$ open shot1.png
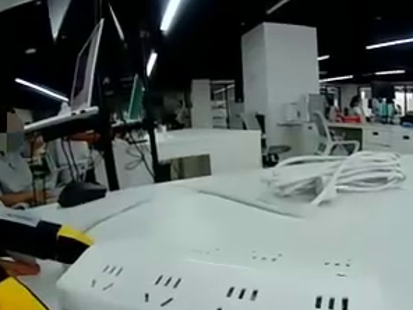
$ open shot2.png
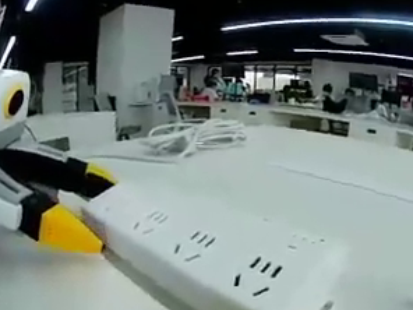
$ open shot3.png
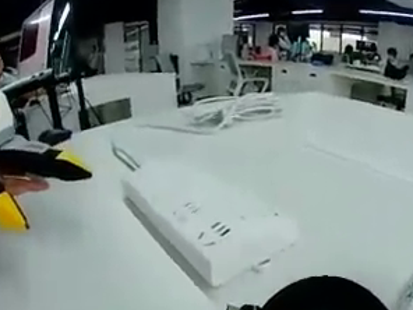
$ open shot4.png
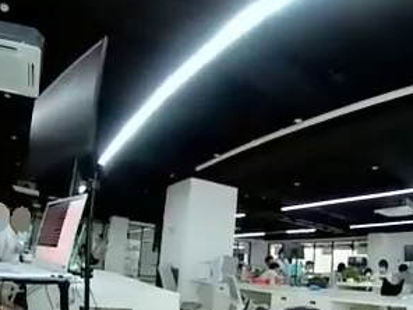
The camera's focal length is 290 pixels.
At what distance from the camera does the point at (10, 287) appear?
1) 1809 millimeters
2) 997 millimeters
1
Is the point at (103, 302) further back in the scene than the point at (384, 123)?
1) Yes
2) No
2
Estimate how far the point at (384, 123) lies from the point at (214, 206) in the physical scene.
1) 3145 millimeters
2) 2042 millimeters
1
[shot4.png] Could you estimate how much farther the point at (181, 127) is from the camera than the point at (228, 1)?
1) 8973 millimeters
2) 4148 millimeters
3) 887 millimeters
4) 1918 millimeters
4
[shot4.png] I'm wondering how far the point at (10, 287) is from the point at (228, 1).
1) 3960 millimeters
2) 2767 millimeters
2
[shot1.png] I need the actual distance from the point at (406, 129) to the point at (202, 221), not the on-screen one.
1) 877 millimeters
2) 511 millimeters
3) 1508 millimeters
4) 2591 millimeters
4
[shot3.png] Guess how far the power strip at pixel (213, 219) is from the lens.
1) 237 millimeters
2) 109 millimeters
1
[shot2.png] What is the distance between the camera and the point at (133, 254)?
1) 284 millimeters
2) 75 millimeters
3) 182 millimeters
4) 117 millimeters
3
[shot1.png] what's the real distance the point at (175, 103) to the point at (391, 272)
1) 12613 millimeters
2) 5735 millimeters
2
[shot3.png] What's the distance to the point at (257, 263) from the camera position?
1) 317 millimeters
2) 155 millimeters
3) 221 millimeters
3
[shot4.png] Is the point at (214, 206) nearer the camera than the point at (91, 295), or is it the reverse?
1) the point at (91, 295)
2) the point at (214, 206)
1
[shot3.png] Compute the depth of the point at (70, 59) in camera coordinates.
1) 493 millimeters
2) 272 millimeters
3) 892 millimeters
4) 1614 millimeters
4
